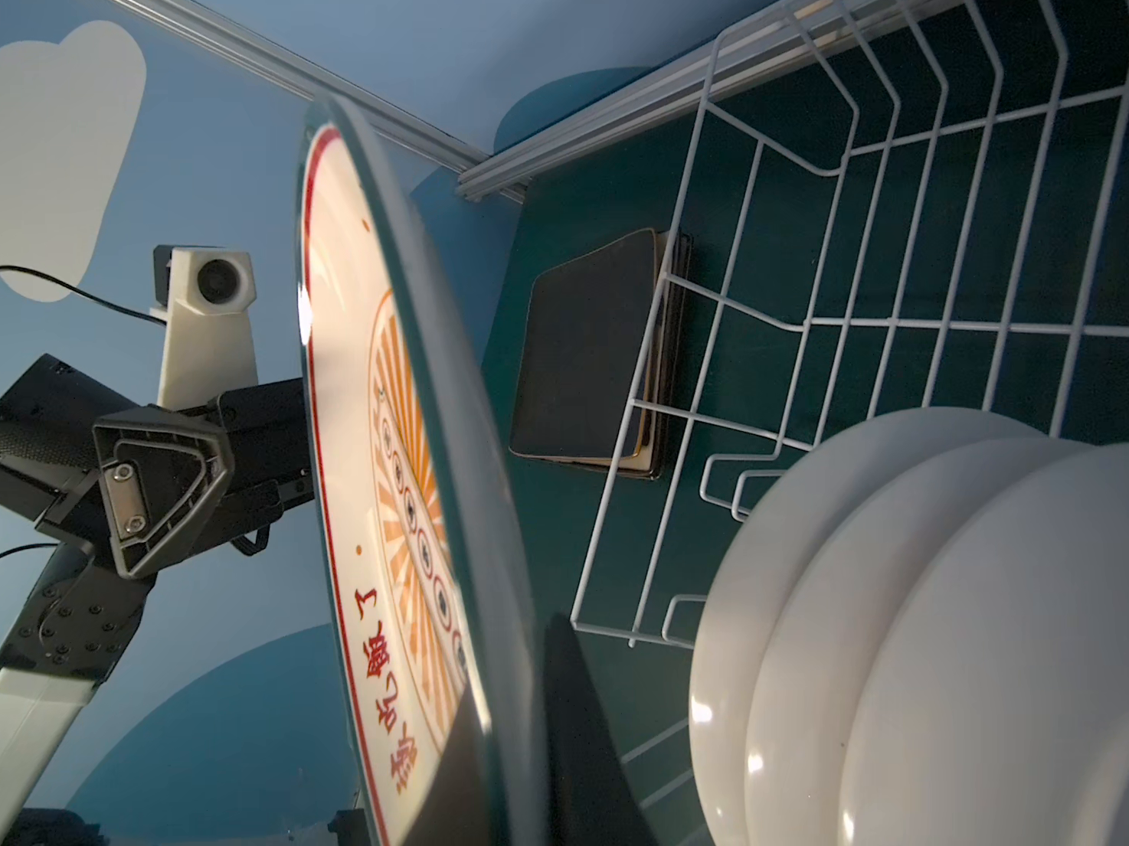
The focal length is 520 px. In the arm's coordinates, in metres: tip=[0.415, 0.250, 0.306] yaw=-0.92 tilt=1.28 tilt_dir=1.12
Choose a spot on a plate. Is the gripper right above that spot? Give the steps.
Plate: pixel (860, 458)
Going straight down, the gripper lands at: (834, 658)
Offset right in the image ≈ 0.016 m
Offset up in the image ≈ 0.057 m
Image right, in the arm's axes = (cos(yaw), sin(yaw)) = (cos(-0.92), sin(-0.92)) = (0.606, -0.796)
Image up, in the arm's axes = (-sin(yaw), cos(yaw)) = (0.796, 0.606)
Move = offset right × image right + offset up × image up = 0.016 × (0.606, -0.796) + 0.057 × (0.796, 0.606) = (0.055, 0.022) m
Goal = tip + move = (0.415, 0.250) + (0.055, 0.022) = (0.470, 0.272) m
Distance to move = √(0.055² + 0.022²) = 0.059 m
Lined up (within 0.02 m)? 0.059 ≥ 0.02, so no
